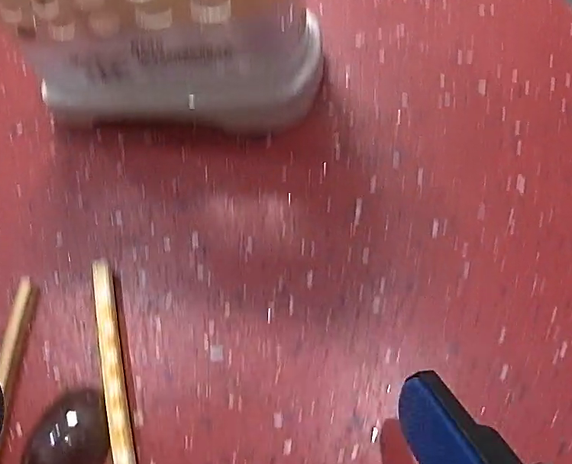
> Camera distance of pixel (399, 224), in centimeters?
18.6 centimeters
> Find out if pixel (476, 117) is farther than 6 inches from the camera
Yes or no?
Yes
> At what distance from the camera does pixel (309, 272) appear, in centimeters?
18.0 centimeters
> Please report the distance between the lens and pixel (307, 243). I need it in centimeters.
18.7 centimeters
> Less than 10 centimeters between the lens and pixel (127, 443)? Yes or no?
No
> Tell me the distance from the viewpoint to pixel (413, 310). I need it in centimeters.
16.7 centimeters
